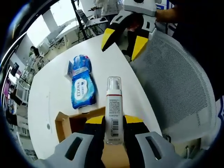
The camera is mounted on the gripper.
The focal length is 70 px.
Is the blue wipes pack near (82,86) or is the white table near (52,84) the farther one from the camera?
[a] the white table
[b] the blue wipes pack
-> a
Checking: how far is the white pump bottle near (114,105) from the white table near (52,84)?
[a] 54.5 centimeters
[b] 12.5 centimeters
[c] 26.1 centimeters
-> a
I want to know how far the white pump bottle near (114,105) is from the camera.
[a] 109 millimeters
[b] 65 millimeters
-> a
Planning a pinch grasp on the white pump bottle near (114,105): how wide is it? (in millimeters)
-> 26 millimeters.
